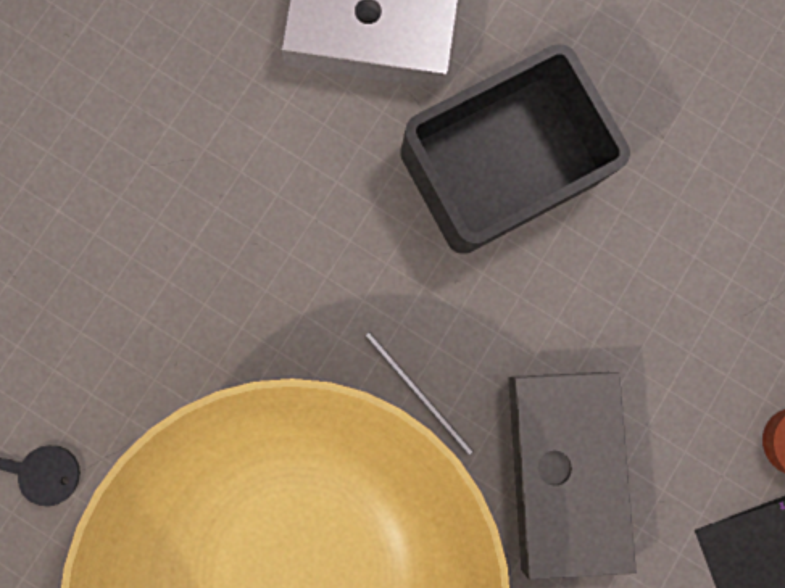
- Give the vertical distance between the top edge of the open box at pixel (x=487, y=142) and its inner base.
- 3.8 centimeters
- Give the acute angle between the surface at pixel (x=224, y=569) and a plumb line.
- 90 degrees
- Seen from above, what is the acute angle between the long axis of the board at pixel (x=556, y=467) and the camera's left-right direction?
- 87 degrees
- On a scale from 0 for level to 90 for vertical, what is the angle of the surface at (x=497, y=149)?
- 0 degrees
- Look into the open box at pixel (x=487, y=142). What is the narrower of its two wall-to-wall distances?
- 5.5 centimeters
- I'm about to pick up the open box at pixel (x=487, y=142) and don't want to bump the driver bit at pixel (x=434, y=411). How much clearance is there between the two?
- 5.6 centimeters
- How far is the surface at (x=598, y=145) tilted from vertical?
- 0 degrees
